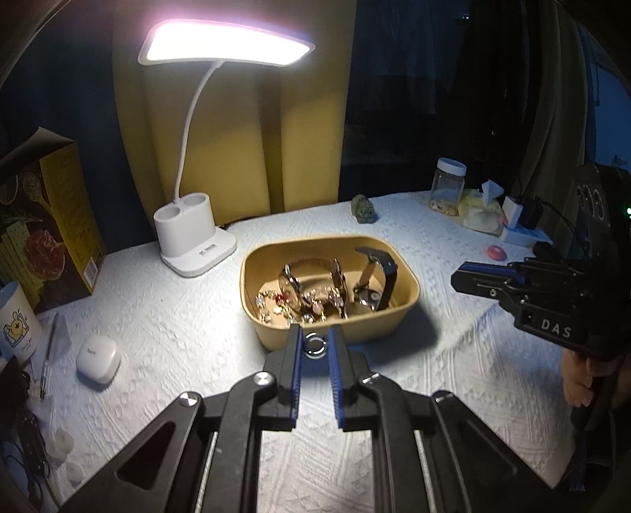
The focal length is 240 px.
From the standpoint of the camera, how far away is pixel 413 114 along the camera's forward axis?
0.47m

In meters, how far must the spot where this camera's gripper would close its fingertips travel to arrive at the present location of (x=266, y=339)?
0.08

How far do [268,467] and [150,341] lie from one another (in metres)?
0.18

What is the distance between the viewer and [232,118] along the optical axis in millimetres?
295

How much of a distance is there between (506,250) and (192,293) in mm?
551

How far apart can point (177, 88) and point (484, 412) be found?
517 mm

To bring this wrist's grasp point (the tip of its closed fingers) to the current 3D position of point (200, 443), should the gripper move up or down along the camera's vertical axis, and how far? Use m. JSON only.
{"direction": "down", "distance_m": 0.016}

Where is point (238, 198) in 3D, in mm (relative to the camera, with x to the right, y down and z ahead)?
(-125, -120, 387)

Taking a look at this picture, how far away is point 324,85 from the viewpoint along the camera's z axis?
0.937 feet

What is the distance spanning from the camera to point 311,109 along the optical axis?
314mm

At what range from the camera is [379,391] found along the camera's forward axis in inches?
2.69

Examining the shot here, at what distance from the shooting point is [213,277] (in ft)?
0.97

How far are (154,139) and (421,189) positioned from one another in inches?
24.01

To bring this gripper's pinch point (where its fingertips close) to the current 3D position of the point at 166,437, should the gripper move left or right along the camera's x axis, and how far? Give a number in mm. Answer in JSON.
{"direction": "left", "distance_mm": 41}

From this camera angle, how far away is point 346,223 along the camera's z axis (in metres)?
0.41

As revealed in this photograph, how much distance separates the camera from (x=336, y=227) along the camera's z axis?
39.9 cm

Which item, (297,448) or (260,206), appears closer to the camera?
(297,448)

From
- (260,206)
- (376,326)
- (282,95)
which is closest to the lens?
(376,326)

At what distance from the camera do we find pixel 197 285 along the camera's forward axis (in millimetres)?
282

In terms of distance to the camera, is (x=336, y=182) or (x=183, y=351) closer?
(x=183, y=351)

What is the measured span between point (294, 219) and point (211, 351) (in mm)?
272

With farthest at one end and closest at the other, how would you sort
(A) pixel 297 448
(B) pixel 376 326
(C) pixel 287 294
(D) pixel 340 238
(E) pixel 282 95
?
(E) pixel 282 95 → (D) pixel 340 238 → (C) pixel 287 294 → (B) pixel 376 326 → (A) pixel 297 448

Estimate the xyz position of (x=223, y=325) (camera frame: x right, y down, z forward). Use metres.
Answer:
(-0.095, 0.059, 0.240)

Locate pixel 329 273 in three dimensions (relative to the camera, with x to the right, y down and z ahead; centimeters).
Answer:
(2.1, 0.6, 29.6)

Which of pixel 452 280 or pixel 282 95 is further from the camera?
pixel 282 95

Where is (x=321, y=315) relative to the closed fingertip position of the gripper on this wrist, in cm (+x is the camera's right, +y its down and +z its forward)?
(0.9, 1.0, 10.2)

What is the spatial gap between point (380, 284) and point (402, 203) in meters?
0.28
